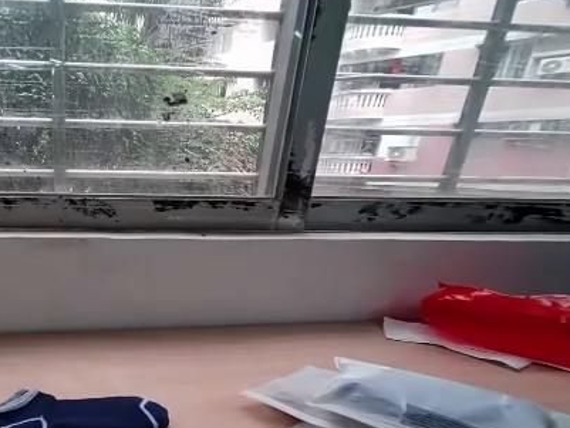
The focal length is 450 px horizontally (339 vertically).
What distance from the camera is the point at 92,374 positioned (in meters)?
0.521

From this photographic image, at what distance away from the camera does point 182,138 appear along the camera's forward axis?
75.3 cm

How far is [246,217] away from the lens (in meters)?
0.816

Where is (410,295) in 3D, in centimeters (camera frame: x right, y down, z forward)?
(21.3, 20.1, 93.5)

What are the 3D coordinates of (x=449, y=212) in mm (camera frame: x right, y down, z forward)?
(300, 7, 1086)

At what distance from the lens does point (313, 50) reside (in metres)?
0.788

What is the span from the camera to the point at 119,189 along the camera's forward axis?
71.6 centimetres

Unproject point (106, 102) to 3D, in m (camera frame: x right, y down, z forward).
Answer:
(-0.271, -0.234, 0.691)

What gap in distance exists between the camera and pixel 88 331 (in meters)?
0.655

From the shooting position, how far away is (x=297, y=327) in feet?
2.654

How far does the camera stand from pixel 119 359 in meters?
0.580

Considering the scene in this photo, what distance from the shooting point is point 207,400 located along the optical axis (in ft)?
1.651
